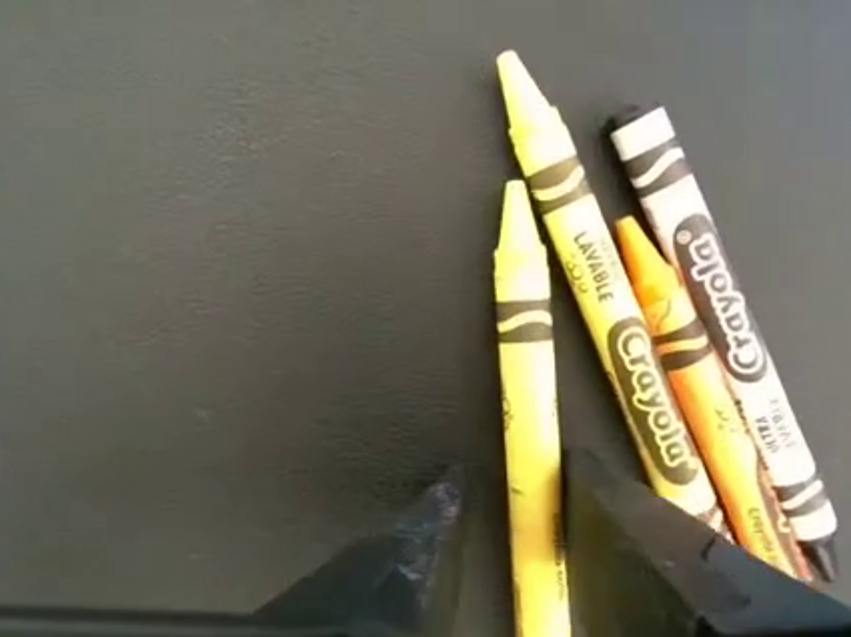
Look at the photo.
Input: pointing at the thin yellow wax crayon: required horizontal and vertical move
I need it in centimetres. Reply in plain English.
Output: I'd say 0.5 cm right and 1.0 cm up.
